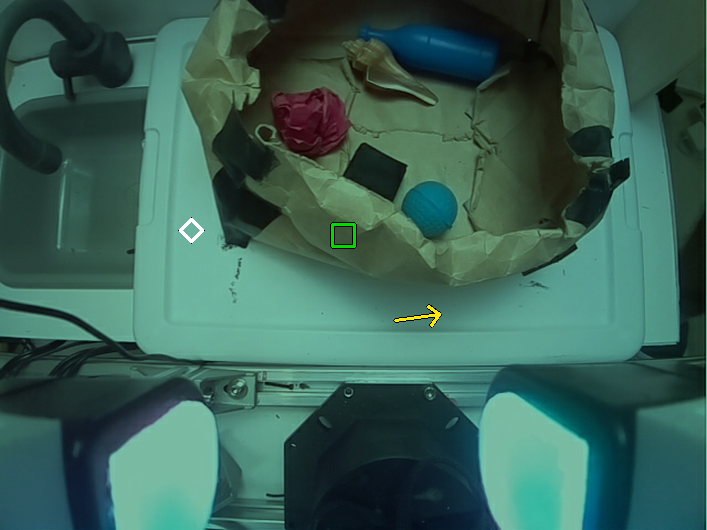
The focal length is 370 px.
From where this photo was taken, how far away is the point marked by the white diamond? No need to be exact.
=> About 298 mm
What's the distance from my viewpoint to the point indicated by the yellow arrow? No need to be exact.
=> About 287 mm
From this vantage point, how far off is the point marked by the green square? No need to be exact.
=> About 196 mm
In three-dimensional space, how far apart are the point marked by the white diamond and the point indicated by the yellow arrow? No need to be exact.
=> About 211 mm
